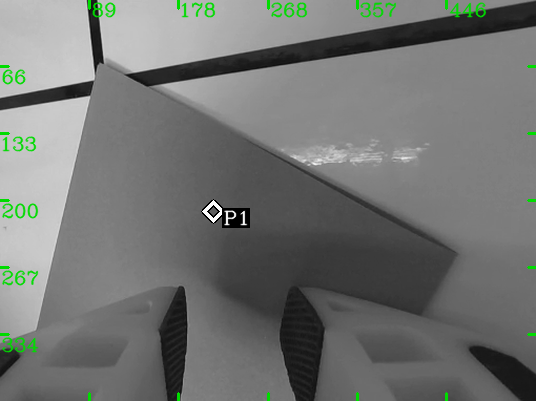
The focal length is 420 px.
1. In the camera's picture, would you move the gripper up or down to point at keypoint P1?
Up.
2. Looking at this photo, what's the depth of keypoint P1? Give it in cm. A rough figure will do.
Approximately 10 cm.
